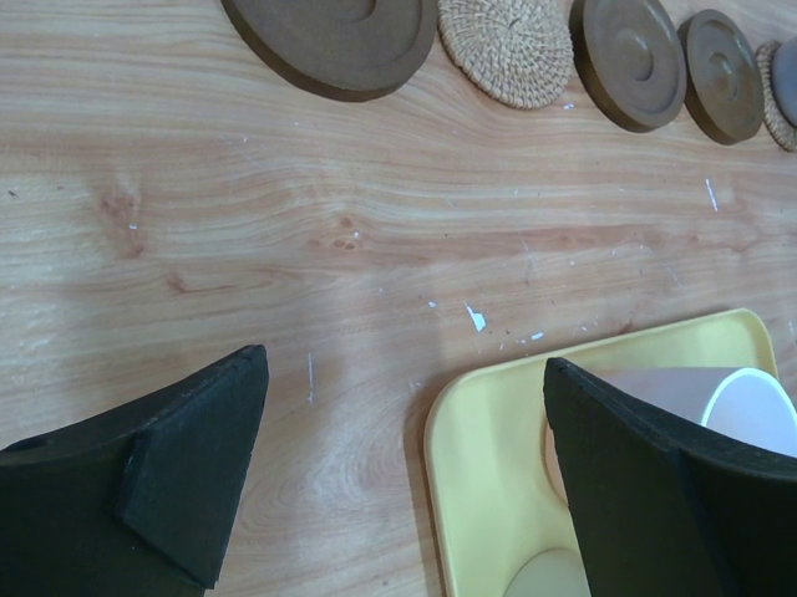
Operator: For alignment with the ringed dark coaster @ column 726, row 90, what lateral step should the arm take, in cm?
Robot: That's 25.7 cm right.
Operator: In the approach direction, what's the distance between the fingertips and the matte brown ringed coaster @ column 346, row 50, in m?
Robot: Approximately 0.155 m.
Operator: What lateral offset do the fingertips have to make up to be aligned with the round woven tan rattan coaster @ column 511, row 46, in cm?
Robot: From here, 5.7 cm right.
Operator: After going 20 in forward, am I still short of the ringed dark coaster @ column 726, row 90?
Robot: no
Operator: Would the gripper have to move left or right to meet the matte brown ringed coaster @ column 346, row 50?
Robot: Should be left.
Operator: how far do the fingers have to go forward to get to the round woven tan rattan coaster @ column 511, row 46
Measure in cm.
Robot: Close to 21.7 cm.
